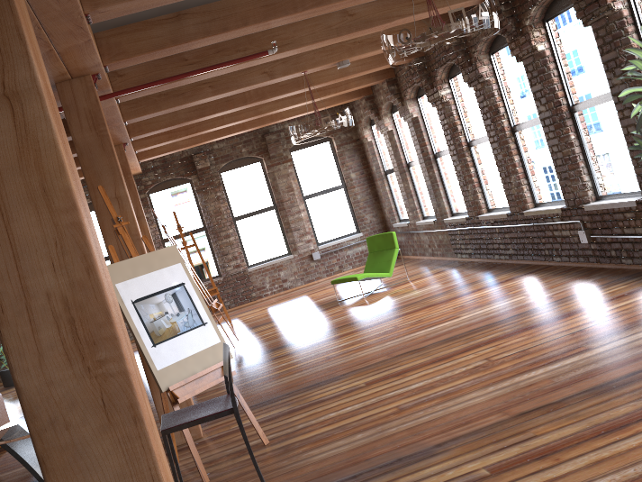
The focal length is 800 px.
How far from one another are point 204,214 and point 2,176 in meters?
13.8

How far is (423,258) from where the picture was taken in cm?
1452

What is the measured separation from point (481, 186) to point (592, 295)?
4.27 m

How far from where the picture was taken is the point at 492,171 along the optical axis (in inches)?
432

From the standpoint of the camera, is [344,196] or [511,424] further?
[344,196]

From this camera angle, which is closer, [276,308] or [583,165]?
[583,165]

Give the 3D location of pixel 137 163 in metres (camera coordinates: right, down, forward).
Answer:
(-3.14, -1.32, 13.49)

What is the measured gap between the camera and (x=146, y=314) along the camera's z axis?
551 cm

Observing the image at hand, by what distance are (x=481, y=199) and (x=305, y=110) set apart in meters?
4.05

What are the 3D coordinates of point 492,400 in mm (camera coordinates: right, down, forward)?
(1109, 1028, 5224)

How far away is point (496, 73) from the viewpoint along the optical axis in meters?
9.94

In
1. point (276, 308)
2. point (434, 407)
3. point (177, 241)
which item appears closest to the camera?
point (434, 407)

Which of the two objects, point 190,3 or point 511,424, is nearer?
point 511,424

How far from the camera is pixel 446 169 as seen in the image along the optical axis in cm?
1263

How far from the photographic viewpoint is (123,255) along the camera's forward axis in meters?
6.38

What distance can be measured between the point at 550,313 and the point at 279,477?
10.9ft

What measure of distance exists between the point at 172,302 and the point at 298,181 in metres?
10.6

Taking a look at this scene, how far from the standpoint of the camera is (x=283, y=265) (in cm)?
1595

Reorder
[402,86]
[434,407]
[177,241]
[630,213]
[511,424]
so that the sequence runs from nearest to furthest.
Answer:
[511,424], [434,407], [630,213], [402,86], [177,241]

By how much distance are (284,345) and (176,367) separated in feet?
14.2

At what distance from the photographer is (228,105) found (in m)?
10.9

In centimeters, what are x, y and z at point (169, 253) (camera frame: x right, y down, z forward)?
(-112, 9, 590)

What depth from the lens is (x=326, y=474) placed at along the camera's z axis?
188 inches
